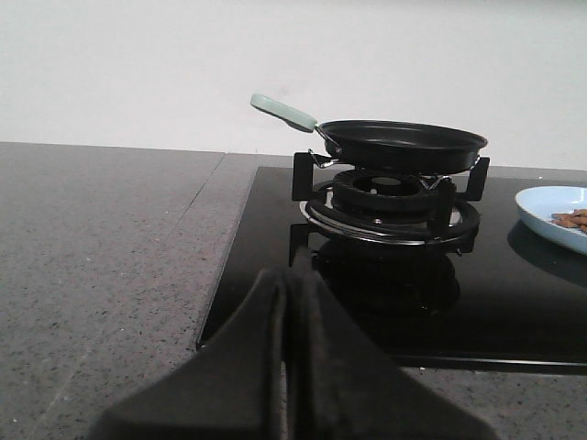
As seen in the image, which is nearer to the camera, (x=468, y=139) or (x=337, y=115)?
(x=468, y=139)

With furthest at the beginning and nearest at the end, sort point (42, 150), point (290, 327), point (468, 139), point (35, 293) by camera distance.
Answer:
point (42, 150), point (468, 139), point (35, 293), point (290, 327)

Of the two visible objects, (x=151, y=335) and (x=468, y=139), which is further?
(x=468, y=139)

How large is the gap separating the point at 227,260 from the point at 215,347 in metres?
0.286

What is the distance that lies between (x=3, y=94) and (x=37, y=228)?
41.8 centimetres

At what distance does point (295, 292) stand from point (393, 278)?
0.246m

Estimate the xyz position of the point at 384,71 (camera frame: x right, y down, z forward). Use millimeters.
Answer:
(141, -201, 704)

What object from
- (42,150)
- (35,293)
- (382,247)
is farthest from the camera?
(42,150)

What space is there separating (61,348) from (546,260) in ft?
1.226

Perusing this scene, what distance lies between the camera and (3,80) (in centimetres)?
70.6

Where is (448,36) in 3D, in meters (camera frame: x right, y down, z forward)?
(0.234, -0.248, 0.687)

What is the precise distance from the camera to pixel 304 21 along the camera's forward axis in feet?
2.229

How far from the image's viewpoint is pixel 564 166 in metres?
0.754

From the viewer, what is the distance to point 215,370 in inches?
2.76

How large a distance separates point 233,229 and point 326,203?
102 millimetres

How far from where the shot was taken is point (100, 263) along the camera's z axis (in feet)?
1.164

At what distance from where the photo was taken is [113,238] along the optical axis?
1.317 ft

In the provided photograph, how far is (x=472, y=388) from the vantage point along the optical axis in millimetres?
241

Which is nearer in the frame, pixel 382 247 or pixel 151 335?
pixel 151 335

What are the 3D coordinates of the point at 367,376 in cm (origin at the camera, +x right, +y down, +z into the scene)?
(1.1, 2.8, 7.1)

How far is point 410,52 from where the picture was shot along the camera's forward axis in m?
0.695

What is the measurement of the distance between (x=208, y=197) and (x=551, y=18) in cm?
57.7

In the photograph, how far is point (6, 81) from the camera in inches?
27.78
